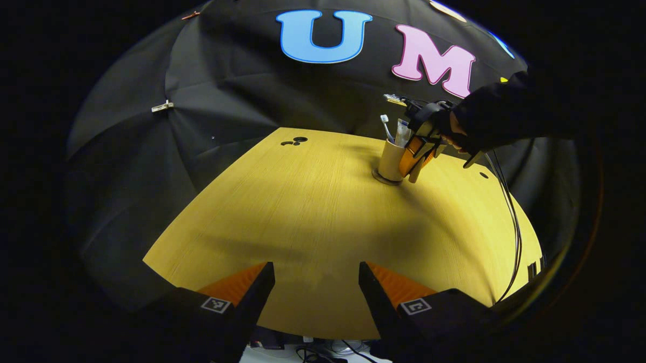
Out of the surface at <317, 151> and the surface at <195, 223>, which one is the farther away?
The surface at <317, 151>.
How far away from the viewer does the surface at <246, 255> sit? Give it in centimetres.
22.4 cm.
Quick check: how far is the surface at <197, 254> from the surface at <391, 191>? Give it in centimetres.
42.9 cm.
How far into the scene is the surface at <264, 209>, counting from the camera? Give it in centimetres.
31.2 cm.
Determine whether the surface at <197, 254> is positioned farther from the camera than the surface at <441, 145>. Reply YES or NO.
NO.
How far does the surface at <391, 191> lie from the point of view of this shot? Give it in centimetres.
39.2 cm.
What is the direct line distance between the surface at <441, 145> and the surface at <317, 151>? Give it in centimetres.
36.1 cm.
